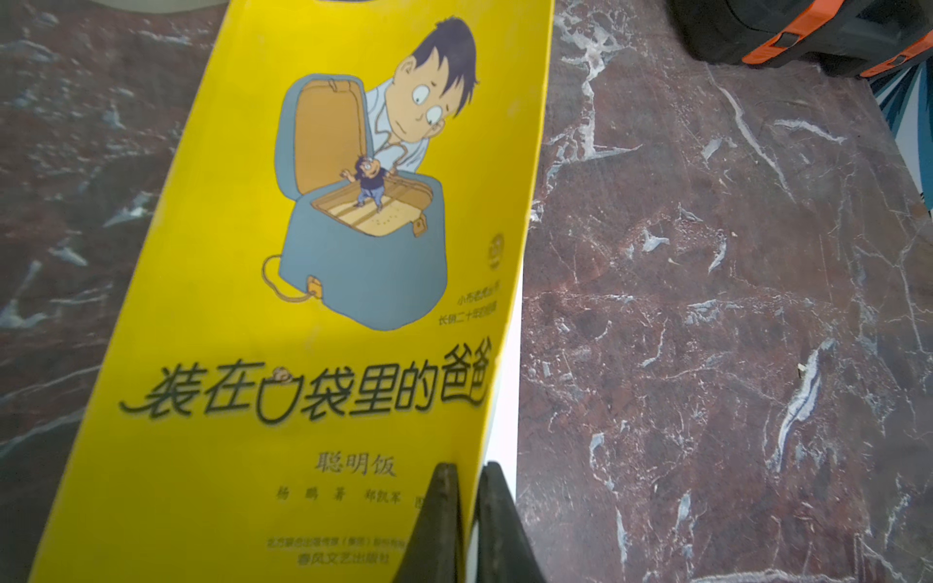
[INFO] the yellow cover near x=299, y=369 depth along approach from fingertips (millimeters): 24
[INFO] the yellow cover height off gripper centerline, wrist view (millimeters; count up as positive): 17
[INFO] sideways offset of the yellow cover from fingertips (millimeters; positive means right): -56
